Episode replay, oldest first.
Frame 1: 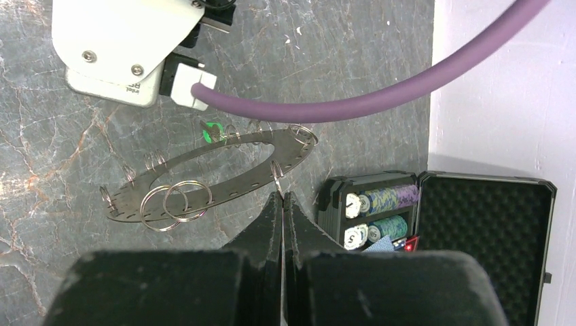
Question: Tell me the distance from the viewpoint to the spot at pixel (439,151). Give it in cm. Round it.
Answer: 65 centimetres

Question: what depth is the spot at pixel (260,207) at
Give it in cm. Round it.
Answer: 40 centimetres

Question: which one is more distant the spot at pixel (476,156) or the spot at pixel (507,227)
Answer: the spot at pixel (476,156)

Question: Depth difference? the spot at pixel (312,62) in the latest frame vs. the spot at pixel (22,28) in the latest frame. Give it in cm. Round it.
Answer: 18 centimetres

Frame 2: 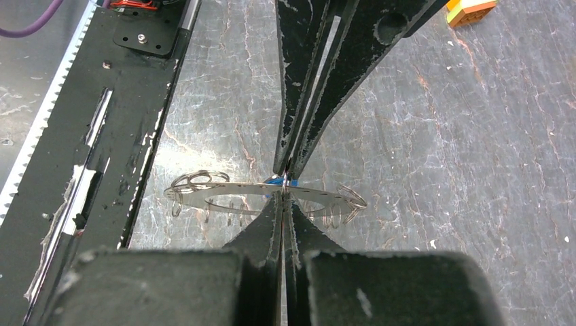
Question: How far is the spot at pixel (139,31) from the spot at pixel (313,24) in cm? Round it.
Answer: 36 centimetres

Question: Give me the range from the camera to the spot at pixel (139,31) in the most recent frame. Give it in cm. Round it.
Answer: 37 centimetres

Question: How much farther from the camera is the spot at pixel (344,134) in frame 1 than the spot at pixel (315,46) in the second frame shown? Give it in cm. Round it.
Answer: 39 centimetres

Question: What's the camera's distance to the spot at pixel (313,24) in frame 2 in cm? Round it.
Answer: 9 centimetres

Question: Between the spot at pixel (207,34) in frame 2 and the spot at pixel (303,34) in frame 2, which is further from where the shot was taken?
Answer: the spot at pixel (207,34) in frame 2

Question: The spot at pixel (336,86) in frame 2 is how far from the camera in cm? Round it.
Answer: 10 centimetres

